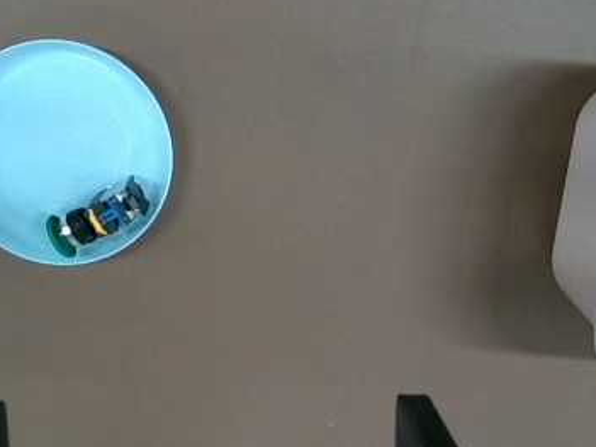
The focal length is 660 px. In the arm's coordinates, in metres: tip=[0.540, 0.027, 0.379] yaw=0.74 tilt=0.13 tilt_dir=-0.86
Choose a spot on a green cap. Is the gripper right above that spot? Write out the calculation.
Green cap: pixel (95, 216)
Spot straight below the gripper: (237, 135)
Gap right in the image: about -0.111 m
Gap up in the image: about -0.057 m
Image right, in the arm's axes = (cos(yaw), sin(yaw)) = (cos(0.74), sin(0.74)) = (0.738, 0.674)
Image up, in the arm's axes = (-sin(yaw), cos(yaw)) = (-0.674, 0.738)
Move = gap right * image right + gap up * image up = -0.111 * (0.738, 0.674) + (-0.057) * (-0.674, 0.738) = (-0.044, -0.117) m
Target = tip + move = (0.540, 0.027) + (-0.044, -0.117) = (0.496, -0.090) m
Distance to move = sqrt((-0.044)^2 + (-0.117)^2) = 0.125 m
Lined up (within 0.02 m)? 0.125 >= 0.02, so no
